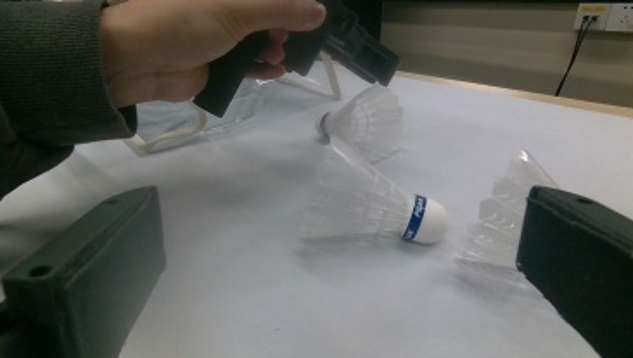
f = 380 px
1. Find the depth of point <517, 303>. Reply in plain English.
From where the picture was taken, point <517, 303> is about 17.7 cm away.
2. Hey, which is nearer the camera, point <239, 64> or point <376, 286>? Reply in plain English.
Between point <239, 64> and point <376, 286>, the one closer to the camera is point <376, 286>.
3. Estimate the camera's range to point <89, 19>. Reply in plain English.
By my estimate, point <89, 19> is 18.5 cm from the camera.
